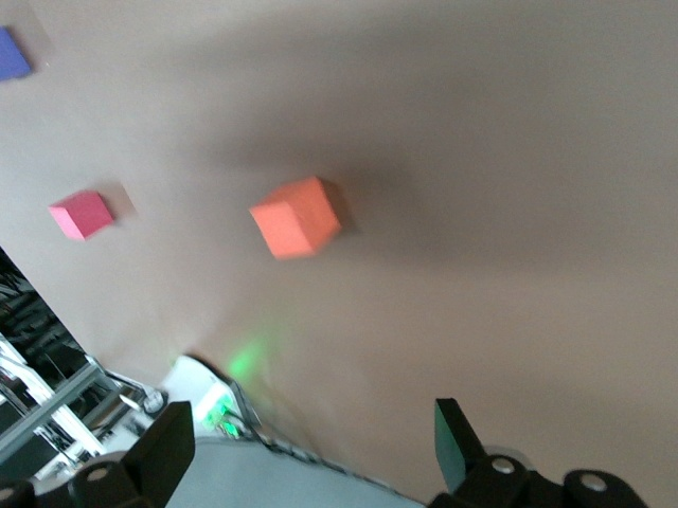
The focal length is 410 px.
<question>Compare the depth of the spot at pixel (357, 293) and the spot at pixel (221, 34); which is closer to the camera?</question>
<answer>The spot at pixel (221, 34) is closer to the camera.</answer>
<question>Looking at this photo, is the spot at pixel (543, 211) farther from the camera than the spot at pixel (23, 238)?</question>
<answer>no</answer>
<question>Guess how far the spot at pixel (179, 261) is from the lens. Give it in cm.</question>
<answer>The depth is 72.6 centimeters.</answer>
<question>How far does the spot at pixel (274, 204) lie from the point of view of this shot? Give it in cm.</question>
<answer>The camera is 41.0 centimeters from the spot at pixel (274, 204).</answer>
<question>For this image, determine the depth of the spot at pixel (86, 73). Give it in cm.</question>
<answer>Its depth is about 55.5 centimeters.</answer>
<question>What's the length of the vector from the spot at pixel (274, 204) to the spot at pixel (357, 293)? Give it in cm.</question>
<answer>It's about 18.1 centimeters.</answer>
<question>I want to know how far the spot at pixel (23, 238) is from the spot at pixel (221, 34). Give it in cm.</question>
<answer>Straight line: 102.4 centimeters.</answer>
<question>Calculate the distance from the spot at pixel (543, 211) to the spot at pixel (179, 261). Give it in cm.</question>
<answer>Around 59.7 centimeters, point to point.</answer>
